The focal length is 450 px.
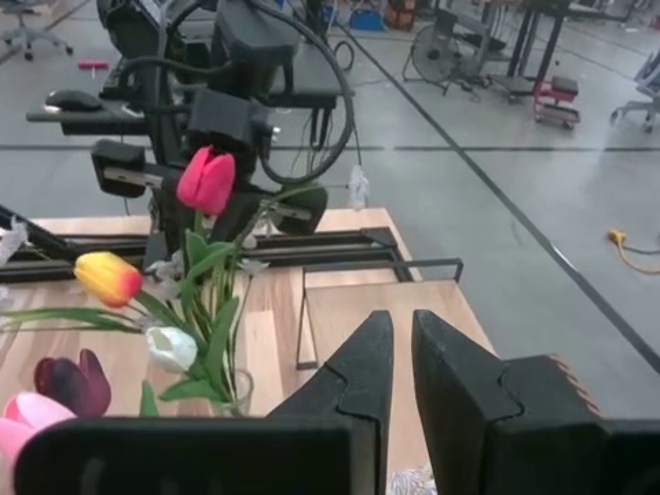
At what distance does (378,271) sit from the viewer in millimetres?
813

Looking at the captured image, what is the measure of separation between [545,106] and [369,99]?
1676mm

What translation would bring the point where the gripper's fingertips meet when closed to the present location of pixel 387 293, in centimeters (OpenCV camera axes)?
(5.3, 3.8, 44.1)

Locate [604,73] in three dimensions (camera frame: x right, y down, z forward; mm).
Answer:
(3178, -2017, 4942)

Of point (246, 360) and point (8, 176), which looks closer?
point (246, 360)

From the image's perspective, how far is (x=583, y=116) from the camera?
4274 millimetres

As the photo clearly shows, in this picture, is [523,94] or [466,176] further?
[523,94]

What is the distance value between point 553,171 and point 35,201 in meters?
3.330

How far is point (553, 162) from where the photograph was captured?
132.01 inches

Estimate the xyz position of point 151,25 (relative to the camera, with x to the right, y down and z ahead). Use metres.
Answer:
(-0.232, -0.291, 0.598)

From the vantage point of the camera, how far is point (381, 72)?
16.041ft

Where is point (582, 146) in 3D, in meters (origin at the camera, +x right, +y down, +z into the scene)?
(2.171, -0.870, 3.691)

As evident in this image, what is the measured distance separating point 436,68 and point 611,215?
275.3 cm

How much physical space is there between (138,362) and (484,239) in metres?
2.172

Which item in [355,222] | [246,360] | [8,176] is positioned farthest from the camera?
[8,176]

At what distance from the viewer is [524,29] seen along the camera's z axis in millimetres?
4567

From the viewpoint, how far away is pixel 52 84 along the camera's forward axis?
12.149ft

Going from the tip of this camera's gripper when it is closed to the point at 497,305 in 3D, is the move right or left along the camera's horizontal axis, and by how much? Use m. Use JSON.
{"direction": "right", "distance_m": 0.763}

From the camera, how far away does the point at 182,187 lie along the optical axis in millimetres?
331

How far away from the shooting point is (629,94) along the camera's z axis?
467.8 centimetres

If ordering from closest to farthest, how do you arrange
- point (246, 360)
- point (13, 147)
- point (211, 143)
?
point (211, 143) < point (246, 360) < point (13, 147)

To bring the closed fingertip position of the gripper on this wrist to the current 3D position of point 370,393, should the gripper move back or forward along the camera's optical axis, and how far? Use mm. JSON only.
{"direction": "back", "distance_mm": 43}

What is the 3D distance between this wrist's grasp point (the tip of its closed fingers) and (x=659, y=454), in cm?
7.5

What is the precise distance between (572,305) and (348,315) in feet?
6.355

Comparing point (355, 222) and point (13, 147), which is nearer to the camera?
point (355, 222)

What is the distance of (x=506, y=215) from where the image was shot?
2681mm

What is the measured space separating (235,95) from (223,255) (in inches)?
5.32
